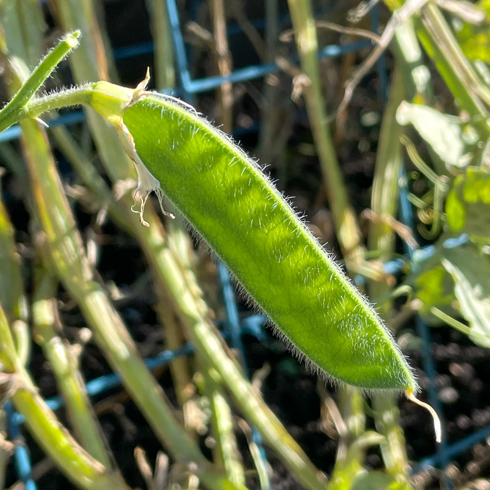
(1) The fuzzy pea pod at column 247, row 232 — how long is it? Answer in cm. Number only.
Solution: 5.5
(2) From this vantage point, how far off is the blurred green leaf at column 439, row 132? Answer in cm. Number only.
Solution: 13.2
